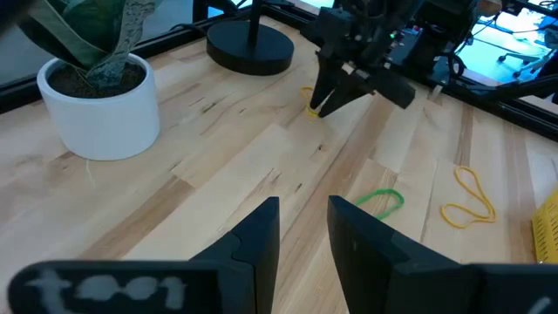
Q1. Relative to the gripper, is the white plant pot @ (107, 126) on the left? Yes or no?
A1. Yes

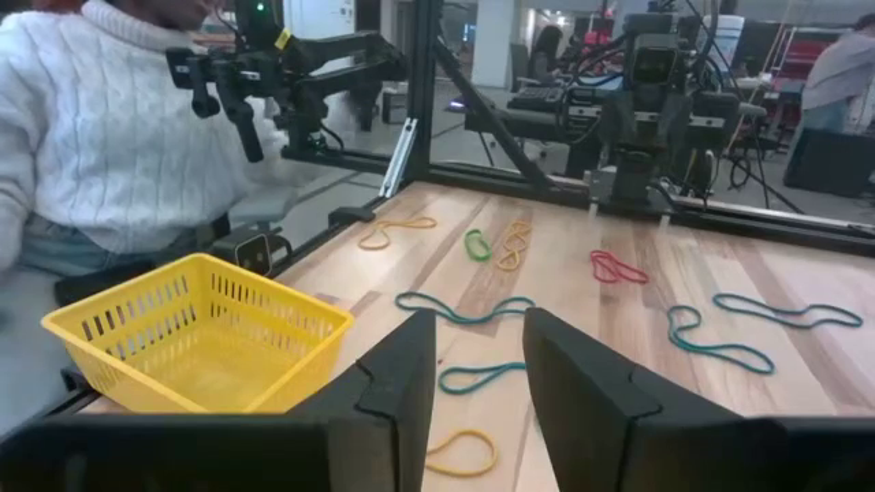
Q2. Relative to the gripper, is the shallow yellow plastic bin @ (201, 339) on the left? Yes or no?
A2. Yes

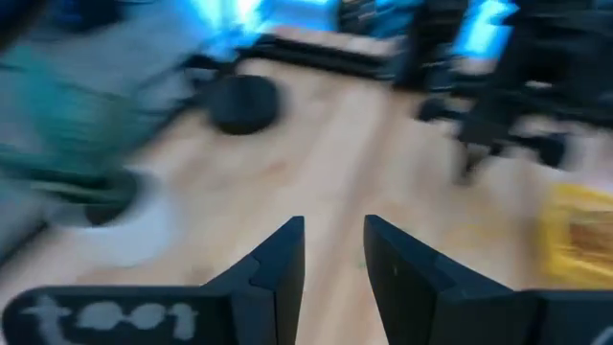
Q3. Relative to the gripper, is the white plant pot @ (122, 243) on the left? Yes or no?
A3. Yes

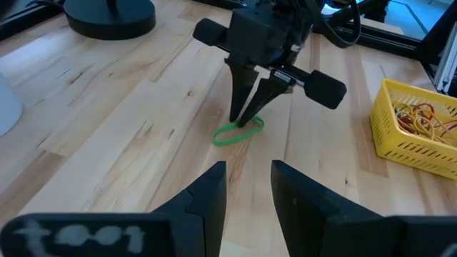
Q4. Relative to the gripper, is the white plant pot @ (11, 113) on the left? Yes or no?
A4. Yes

